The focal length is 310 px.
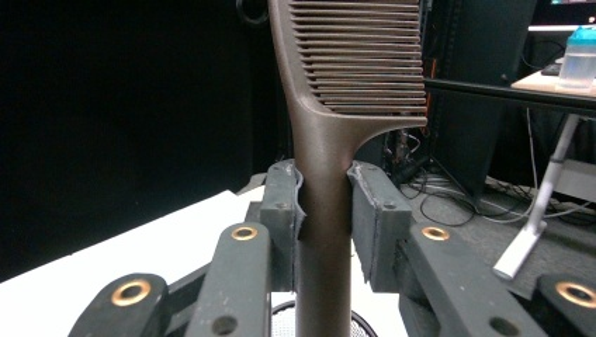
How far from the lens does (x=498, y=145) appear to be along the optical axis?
1.577 m

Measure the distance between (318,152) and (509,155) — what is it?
1829 millimetres

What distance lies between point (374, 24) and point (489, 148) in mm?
1451

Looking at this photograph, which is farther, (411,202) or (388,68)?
(411,202)

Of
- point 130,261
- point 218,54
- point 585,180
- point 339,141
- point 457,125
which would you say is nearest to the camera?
point 339,141

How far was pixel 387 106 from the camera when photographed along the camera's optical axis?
0.288 ft

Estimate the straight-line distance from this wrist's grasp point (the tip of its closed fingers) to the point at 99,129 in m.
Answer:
0.788

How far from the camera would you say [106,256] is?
405 mm

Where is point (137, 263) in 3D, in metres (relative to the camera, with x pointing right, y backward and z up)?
(-0.207, -0.392, -0.124)

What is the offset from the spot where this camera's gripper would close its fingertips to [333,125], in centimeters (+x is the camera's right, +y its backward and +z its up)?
(0.1, 2.9, 1.8)

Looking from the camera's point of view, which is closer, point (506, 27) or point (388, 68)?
point (388, 68)

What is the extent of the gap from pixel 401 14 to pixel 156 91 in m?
0.860

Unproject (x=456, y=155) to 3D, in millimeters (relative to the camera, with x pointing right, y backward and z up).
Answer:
(821, -1576, 66)

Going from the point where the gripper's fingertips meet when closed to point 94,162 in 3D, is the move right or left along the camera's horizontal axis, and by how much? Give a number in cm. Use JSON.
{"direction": "left", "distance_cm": 49.5}

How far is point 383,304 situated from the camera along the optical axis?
0.325m

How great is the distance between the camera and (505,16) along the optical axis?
3.844 ft

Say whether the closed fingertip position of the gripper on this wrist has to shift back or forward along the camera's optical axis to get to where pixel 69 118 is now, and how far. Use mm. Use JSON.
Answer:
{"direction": "forward", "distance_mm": 564}

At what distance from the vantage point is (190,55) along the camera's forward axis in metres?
0.898

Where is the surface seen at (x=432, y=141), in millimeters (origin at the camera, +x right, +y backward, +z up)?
(799, -1807, 159)

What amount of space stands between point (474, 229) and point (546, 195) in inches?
12.28

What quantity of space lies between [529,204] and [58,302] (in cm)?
187.2

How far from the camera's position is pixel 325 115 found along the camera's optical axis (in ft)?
0.271

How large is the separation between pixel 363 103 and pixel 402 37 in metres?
0.023

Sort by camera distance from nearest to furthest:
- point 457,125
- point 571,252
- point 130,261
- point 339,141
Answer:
point 339,141 → point 130,261 → point 571,252 → point 457,125

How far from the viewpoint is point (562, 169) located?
1184mm

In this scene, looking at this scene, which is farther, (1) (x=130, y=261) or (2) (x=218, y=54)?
(2) (x=218, y=54)

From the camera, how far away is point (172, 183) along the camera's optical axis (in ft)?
3.043
